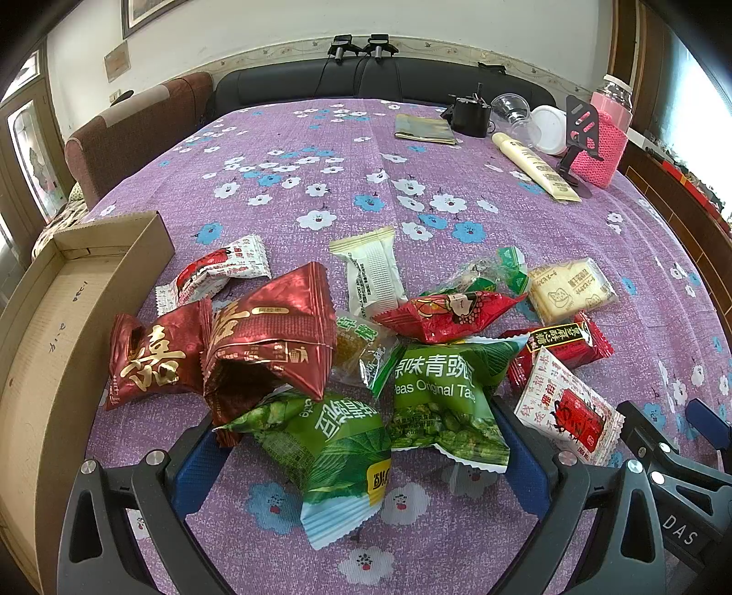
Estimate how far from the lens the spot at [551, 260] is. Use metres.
0.170
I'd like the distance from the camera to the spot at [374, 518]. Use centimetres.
8.5
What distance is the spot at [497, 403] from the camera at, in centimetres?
9.2
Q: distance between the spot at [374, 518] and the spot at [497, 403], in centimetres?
6.3
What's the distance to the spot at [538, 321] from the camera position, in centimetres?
13.8
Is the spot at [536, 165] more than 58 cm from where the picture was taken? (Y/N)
N
